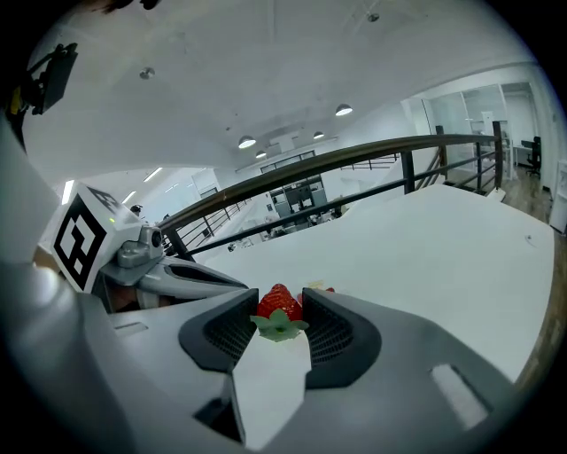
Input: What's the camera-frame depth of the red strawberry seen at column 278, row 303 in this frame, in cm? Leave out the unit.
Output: 8.4
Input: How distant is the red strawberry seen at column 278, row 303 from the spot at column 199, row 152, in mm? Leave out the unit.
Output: 5018
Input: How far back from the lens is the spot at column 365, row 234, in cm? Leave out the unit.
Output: 36.2
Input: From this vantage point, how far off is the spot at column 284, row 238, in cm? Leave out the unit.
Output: 51.8
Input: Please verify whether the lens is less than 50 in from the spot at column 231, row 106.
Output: no
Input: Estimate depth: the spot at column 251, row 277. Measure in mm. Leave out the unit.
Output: 365
